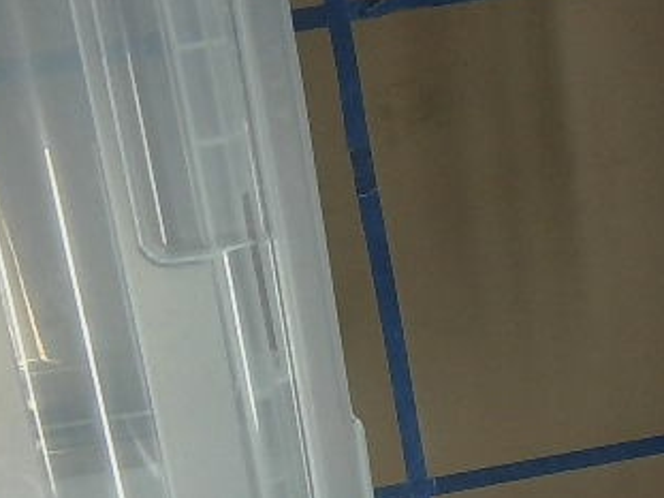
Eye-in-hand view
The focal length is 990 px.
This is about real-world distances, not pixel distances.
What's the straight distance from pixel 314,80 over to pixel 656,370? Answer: I'd say 22.3 centimetres.
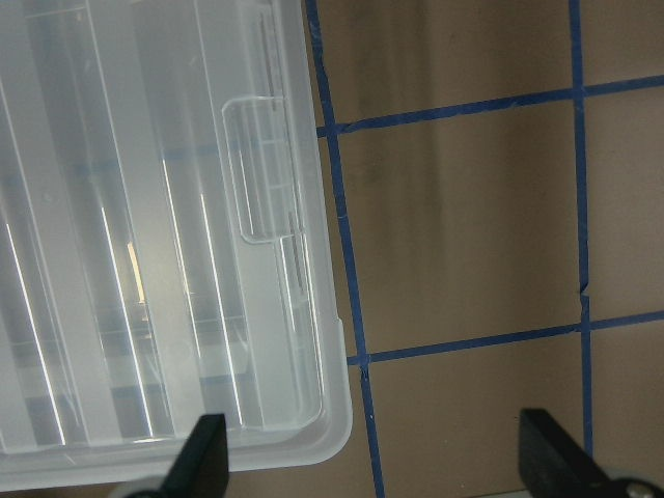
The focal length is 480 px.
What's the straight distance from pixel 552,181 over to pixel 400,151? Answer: I'd say 15.3 centimetres.
